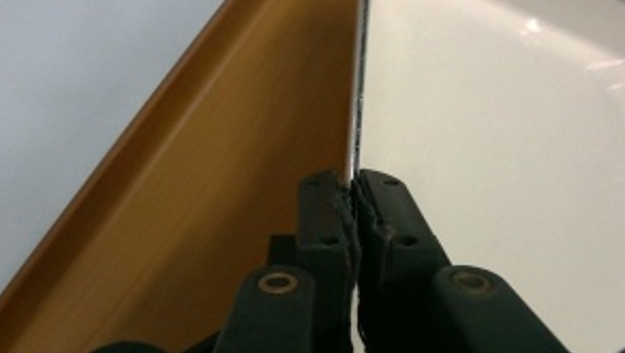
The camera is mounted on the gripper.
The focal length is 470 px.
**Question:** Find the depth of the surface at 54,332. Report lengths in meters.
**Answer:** 0.130m.

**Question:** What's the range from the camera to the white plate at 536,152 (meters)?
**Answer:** 0.173m.

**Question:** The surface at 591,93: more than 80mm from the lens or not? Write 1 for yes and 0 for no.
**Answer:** 1

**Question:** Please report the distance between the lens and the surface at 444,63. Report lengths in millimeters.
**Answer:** 173mm.

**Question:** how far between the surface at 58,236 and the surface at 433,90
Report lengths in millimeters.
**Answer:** 132mm.

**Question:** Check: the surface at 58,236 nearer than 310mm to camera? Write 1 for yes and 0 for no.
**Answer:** 1

